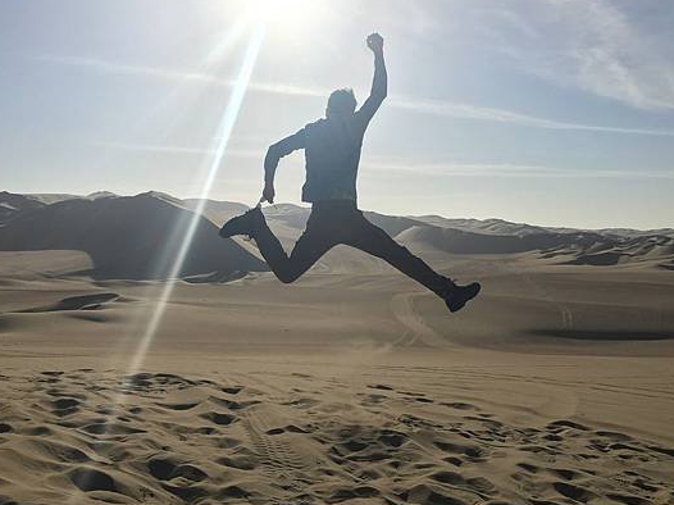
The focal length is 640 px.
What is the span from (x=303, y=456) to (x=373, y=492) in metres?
0.77

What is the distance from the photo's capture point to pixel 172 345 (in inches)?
649

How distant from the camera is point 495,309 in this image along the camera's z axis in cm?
2567

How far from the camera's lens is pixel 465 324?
919 inches

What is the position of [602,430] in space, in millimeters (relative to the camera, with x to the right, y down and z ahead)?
(2712, 1811, 6562)

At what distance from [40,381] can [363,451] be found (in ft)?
12.9

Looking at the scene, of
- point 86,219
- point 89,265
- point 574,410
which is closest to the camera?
point 574,410

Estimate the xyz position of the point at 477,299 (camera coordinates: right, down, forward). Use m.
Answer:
(6.13, 2.04, 28.00)

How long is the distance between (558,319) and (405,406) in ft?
60.0

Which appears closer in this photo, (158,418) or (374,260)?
(158,418)

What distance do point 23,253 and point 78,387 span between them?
52.3 m

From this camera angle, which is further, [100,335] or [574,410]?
[100,335]

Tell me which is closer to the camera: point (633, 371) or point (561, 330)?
point (633, 371)

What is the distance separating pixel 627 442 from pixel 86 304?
2334 cm

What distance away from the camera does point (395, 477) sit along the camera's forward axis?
14.8 feet

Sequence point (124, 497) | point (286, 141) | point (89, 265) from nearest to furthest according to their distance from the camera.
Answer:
1. point (124, 497)
2. point (286, 141)
3. point (89, 265)

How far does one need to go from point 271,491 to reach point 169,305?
22.4m

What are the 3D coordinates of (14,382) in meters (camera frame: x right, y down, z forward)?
(-3.40, 1.37, 6.67)

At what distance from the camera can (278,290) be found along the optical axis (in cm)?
3361

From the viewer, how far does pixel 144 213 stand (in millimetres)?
56471

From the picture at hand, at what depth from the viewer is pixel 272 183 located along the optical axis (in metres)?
5.27

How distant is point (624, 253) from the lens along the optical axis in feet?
194

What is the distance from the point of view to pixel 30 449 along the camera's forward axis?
13.5ft
